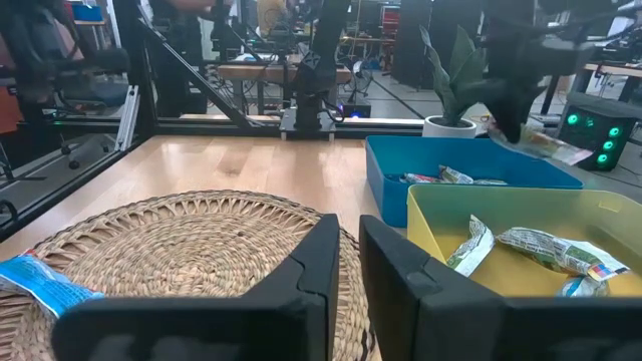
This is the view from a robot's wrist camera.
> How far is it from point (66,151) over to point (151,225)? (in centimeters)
Around 38.7 centimeters.
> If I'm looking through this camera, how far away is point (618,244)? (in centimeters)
36.8 centimeters from the camera.
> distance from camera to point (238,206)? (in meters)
It's about 0.451 meters away.
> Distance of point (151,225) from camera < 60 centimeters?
Yes.
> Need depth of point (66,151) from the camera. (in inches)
Approximately 24.8 inches.
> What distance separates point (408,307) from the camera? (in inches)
The camera is 2.5 inches from point (408,307).
